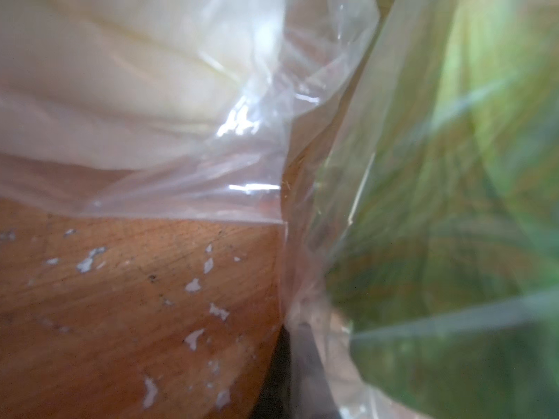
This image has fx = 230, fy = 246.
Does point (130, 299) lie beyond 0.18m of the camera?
Nope.
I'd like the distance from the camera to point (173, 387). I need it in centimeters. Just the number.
8.2
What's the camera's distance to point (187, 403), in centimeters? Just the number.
8.3
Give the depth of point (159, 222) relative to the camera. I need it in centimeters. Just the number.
8.8
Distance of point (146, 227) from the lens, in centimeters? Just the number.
8.6
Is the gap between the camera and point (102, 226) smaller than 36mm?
Nope.
